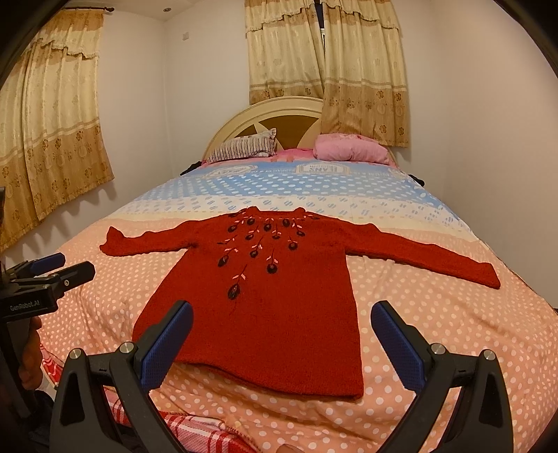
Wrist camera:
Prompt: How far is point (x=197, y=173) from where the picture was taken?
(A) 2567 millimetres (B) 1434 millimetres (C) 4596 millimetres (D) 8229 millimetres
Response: B

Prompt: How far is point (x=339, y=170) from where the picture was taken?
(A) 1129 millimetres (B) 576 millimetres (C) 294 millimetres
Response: A

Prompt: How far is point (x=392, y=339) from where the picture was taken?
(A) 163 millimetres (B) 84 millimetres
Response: B

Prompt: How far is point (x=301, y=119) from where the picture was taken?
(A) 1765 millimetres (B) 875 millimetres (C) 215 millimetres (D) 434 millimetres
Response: A

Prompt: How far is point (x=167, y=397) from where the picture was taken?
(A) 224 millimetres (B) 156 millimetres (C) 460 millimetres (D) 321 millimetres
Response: A

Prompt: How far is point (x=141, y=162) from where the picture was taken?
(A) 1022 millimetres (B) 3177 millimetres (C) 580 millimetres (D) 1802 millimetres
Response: D

